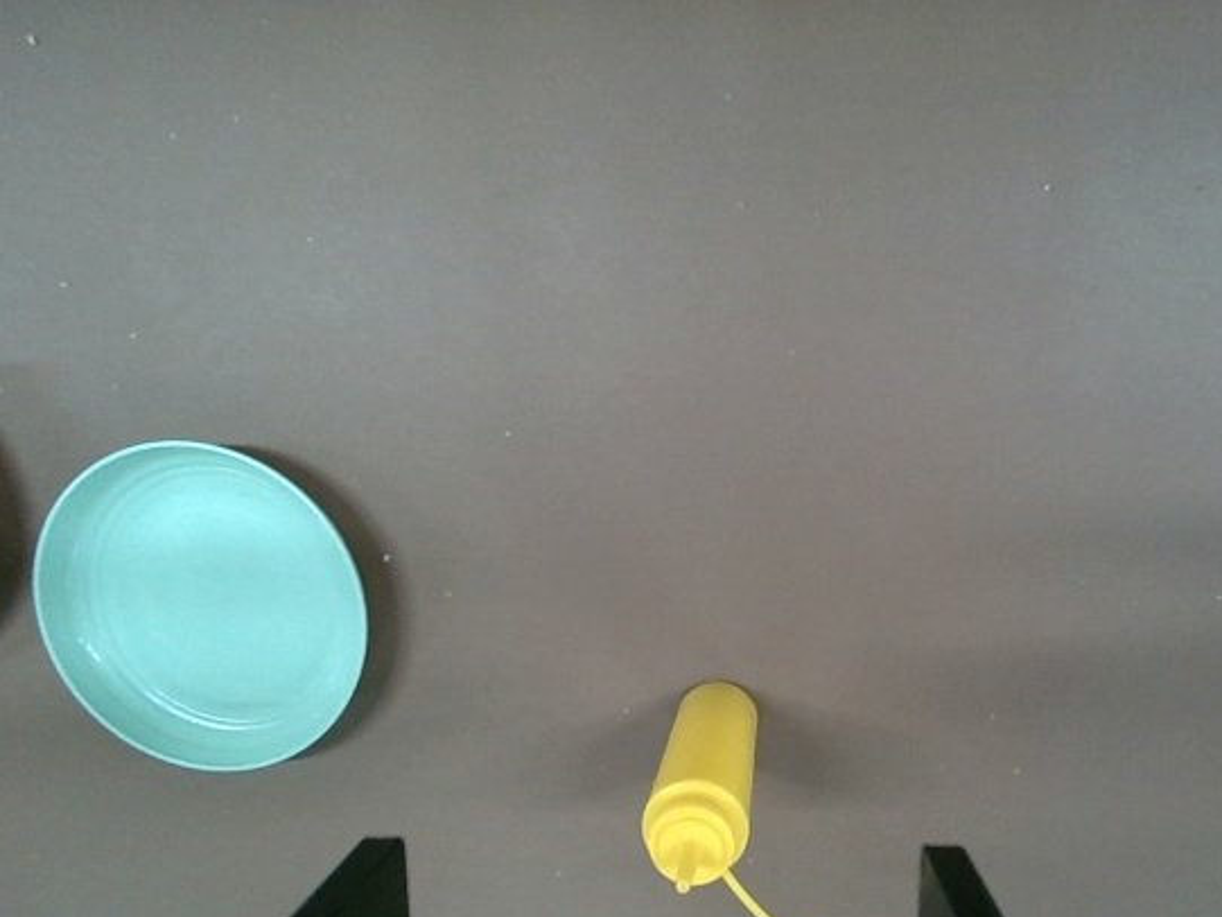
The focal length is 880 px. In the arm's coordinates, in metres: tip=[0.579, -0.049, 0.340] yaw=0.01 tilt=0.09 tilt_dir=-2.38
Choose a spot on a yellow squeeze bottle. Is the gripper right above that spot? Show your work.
Yellow squeeze bottle: at (694, 818)
Spot straight below the gripper: (742, 544)
Error right in the image ~ -0.016 m
Error up in the image ~ -0.094 m
Image right, in the arm's axes = (cos(yaw), sin(yaw)) = (cos(0.01), sin(0.01)) = (1.000, 0.010)
Image up, in the arm's axes = (-sin(yaw), cos(yaw)) = (-0.010, 1.000)
Move = error right * image right + error up * image up = -0.016 * (1.000, 0.010) + (-0.094) * (-0.010, 1.000) = (-0.015, -0.094) m
Target = tip + move = (0.579, -0.049) + (-0.015, -0.094) = (0.564, -0.143) m
Distance to move = sqrt((-0.015)**2 + (-0.094)**2) = 0.095 m
Lined up (within 0.02 m)? 0.095 >= 0.02, so no
